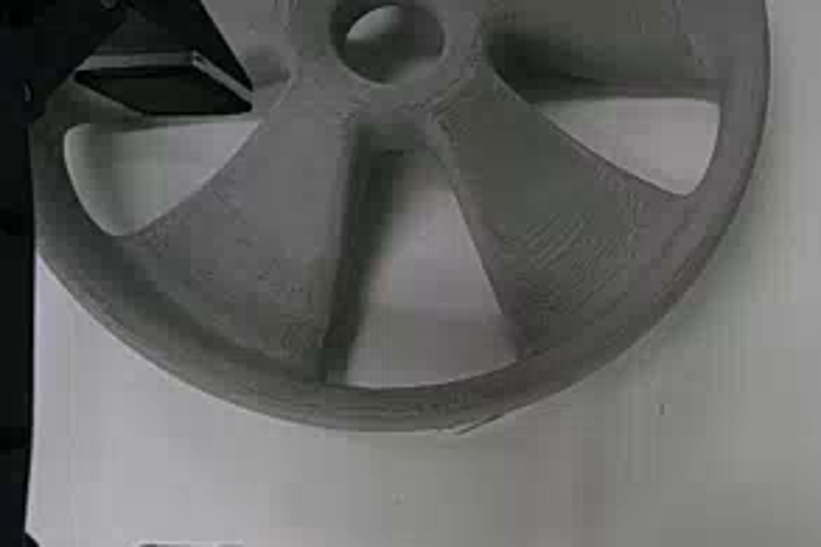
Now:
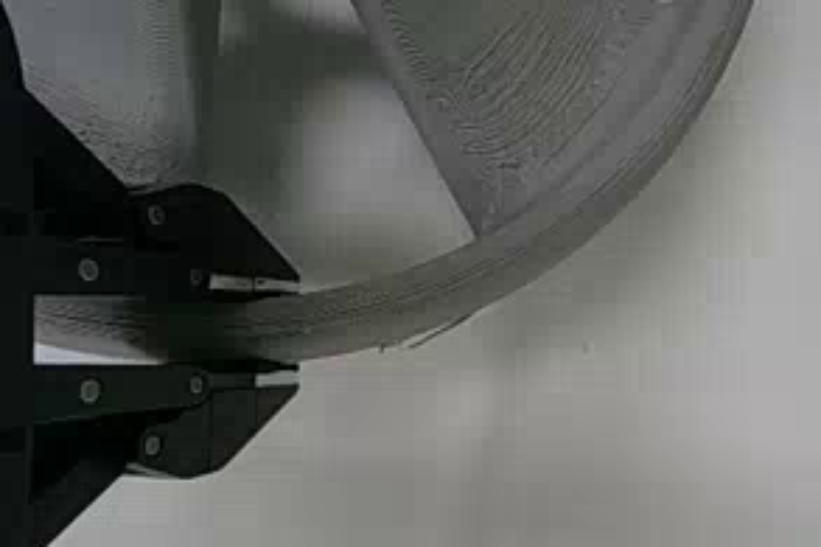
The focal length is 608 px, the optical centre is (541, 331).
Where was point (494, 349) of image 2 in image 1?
[583, 418]
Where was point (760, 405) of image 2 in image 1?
out of view
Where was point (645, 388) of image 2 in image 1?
[721, 438]
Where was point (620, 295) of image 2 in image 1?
[688, 359]
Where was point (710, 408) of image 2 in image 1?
[784, 450]
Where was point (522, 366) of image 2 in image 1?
[608, 430]
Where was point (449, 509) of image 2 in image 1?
out of view
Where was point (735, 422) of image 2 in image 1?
[810, 461]
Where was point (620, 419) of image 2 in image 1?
[701, 468]
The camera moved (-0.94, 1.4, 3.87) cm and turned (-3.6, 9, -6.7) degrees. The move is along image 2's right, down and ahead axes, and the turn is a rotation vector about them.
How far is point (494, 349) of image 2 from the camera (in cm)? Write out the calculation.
In image 1: (583, 418)
Lens distortion: small
Corrected for the turn = (583, 418) rotated by (3.6, -9, 6.7) degrees = (479, 378)
Parallax in y = 378 - 349 = 29 px
Pixels from centre = 378 - 331 = 47 px
Depth = (focal length · move down - pixels from centre · move ahead) / parallax = (608 · 1.4 - 47 · 3.87) / 29 = (851.2 - 181.89) / 29 = 669.31 / 29 = 23.1 cm
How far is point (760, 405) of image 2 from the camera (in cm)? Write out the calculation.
In image 1: out of view, so can't triangulate
Depth ≈ 24.5 cm
